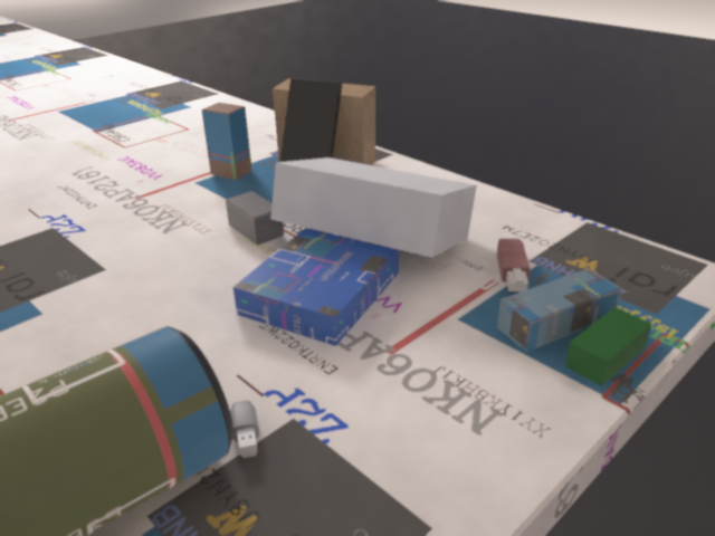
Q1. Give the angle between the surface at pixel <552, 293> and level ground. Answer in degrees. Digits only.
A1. 0

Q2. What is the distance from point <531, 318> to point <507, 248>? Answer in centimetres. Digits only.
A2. 9.7

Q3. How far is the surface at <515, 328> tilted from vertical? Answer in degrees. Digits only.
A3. 0

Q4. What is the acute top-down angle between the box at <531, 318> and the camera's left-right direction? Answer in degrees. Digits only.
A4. 28

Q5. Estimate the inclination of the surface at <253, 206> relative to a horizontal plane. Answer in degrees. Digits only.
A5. 0

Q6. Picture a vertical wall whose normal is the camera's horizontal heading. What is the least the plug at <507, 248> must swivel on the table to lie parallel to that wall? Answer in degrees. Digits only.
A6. 85

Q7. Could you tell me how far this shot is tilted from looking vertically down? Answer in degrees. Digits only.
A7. 58

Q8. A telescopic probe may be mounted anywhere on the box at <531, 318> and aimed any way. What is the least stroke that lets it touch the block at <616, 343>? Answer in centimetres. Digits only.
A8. 0.8

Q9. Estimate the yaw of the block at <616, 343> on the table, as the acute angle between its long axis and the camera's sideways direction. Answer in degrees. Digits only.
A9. 42

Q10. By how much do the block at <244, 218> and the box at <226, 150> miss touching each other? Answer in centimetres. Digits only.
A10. 7.8

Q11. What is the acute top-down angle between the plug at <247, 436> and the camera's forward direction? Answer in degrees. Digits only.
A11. 14

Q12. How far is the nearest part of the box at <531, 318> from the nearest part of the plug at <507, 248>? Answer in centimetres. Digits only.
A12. 1.9

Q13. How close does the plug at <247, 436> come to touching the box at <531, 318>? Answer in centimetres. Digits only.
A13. 15.5

